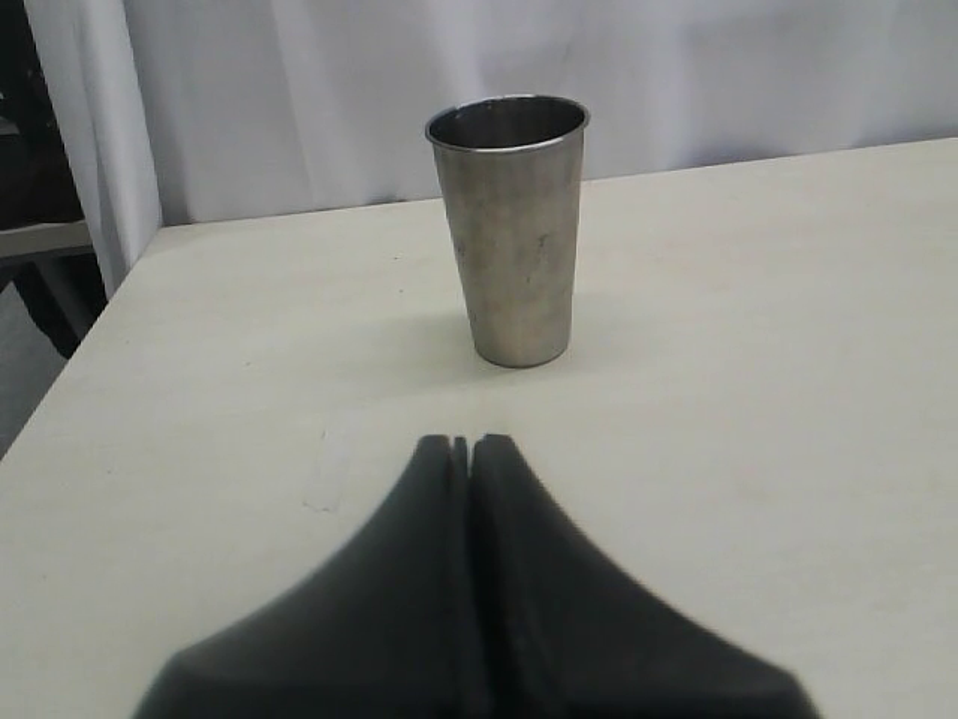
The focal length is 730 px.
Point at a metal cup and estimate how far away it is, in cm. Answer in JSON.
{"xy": [511, 276], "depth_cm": 41.2}
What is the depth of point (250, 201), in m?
0.685
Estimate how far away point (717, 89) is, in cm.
65.4
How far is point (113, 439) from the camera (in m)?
0.435
